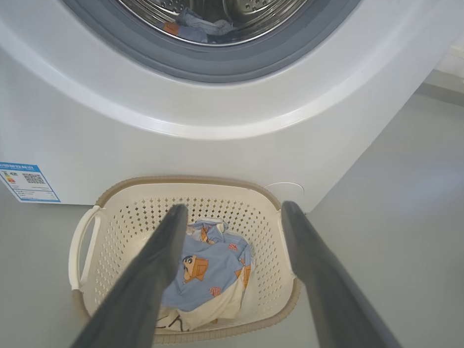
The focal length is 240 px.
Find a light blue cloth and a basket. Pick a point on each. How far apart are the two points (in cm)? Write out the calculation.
Light blue cloth: at (215, 256), depth: about 40.5 cm
Basket: at (130, 209), depth: about 39.5 cm
Gap across the image: about 16.2 cm
Depth gap = 40.5 - 39.5 = 1.0 cm
Total distance = sqrt(gap across the image^2 + depth gap^2) = sqrt(16.2^2 + 1.0^2) = 16.2 cm
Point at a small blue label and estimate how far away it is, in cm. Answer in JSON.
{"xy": [22, 175], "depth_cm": 35.7}
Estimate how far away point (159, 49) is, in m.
0.262
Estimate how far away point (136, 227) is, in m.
0.428
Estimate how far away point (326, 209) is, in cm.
59.0
